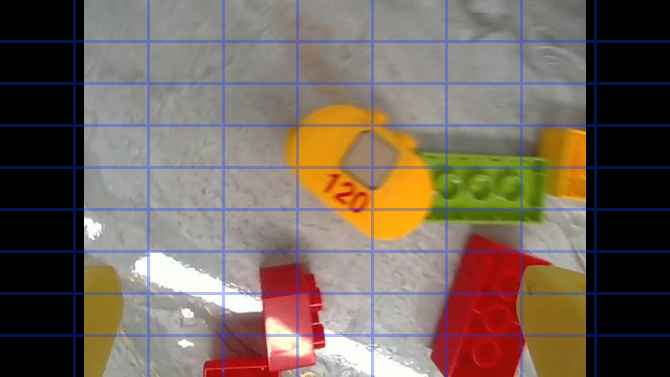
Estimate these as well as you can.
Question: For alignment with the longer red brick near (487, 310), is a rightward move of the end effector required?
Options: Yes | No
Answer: Yes

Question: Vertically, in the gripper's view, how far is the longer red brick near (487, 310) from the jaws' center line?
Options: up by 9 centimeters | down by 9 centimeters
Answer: down by 9 centimeters

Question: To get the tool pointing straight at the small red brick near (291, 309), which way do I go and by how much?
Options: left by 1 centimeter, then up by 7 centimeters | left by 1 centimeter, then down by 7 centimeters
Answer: left by 1 centimeter, then down by 7 centimeters

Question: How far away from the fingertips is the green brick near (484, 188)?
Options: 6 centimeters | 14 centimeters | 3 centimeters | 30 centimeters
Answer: 14 centimeters

